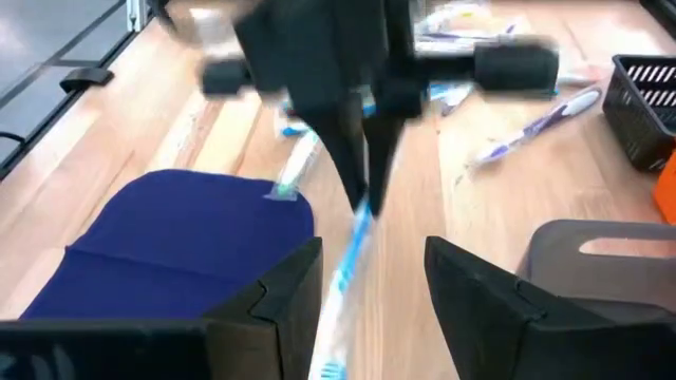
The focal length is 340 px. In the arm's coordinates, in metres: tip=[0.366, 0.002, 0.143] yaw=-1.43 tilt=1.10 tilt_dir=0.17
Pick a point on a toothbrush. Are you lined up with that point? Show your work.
Toothbrush: pixel (581, 101)
Where the gripper would land if it went straight down: (369, 370)
Offset right in the picture ≈ 0.232 m
Offset up in the picture ≈ 0.243 m
Picture right, in the arm's axes = (cos(yaw), sin(yaw)) = (cos(-1.43), sin(-1.43)) = (0.140, -0.990)
Picture up, in the arm's axes = (-sin(yaw), cos(yaw)) = (0.990, 0.140)
Move = offset right × picture right + offset up × picture up = 0.232 × (0.140, -0.990) + 0.243 × (0.990, 0.140) = (0.273, -0.196) m
Goal = tip + move = (0.366, 0.002) + (0.273, -0.196) = (0.639, -0.194) m
Distance to move = √(0.273² + (-0.196)²) = 0.336 m
Lined up (within 0.02 m)? 0.336 ≥ 0.02, so no
